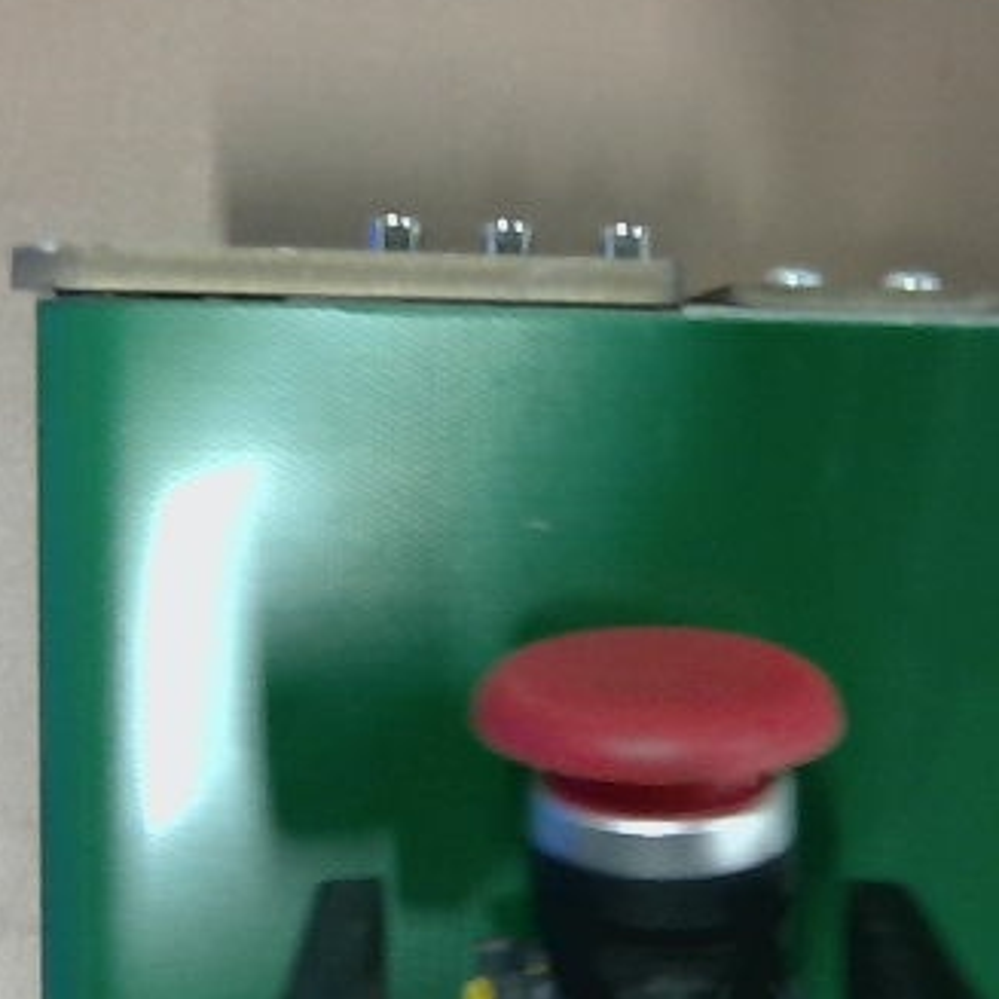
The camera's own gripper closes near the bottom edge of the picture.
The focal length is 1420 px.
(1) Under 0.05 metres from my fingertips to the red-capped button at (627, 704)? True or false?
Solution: True
